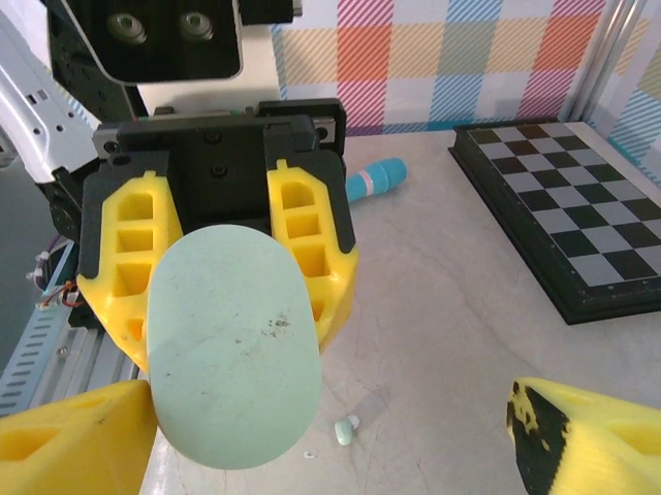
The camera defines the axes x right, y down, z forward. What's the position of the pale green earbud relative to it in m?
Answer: [0.018, 0.155, 0.350]
